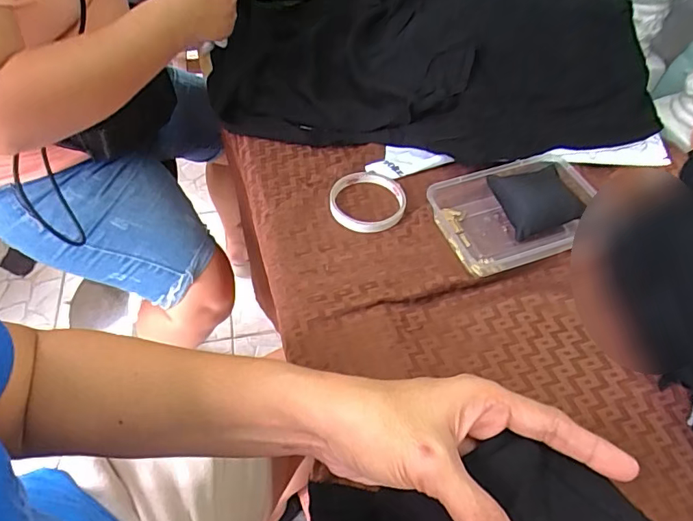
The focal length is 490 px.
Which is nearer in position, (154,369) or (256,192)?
(154,369)

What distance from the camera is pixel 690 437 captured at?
0.424 m

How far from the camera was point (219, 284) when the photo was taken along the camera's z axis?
0.765 m

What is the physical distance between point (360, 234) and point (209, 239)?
0.357m

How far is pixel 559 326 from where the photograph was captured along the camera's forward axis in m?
0.483

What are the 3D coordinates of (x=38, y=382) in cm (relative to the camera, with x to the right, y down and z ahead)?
(-19.3, 7.6, 30.5)

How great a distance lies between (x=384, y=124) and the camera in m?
0.630

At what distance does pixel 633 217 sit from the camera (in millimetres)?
599

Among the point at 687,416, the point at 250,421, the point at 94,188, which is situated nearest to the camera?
the point at 250,421

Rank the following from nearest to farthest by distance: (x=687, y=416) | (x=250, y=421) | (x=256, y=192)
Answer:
(x=250, y=421) < (x=687, y=416) < (x=256, y=192)

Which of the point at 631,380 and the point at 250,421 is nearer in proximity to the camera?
the point at 250,421

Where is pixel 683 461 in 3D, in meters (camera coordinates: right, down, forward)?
(0.285, 0.170, 0.412)

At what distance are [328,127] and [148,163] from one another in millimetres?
350

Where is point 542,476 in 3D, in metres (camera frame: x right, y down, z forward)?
(0.101, 0.111, 0.251)

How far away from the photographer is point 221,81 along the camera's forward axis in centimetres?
68.0

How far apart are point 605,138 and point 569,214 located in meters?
0.174

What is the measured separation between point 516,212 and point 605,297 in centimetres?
23.4

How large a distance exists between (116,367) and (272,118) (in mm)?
411

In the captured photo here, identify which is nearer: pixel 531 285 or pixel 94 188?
pixel 531 285

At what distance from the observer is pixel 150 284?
0.742m

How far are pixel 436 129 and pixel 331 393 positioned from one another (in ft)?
1.447

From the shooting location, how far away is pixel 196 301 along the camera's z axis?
0.751 metres

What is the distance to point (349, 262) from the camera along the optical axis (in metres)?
0.506
